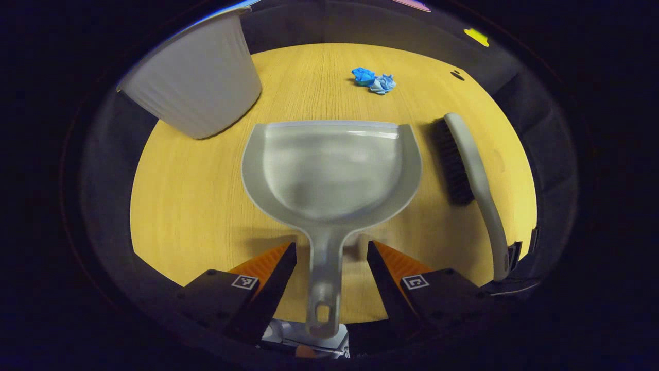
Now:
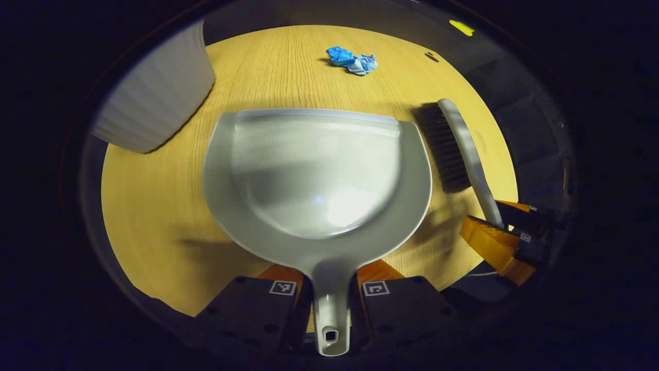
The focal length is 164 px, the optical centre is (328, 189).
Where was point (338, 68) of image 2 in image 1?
[362, 88]
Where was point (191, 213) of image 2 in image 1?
[224, 188]
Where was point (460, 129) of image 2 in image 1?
[463, 140]
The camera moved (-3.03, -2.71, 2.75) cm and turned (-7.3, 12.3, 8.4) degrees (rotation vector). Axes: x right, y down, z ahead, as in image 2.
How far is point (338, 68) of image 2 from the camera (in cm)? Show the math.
In image 1: (362, 88)
Lens distortion: too large to triangulate
Estimated depth: about 15.6 cm
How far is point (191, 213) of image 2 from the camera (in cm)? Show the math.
In image 1: (224, 188)
Lens distortion: too large to triangulate
Estimated depth: about 12.2 cm
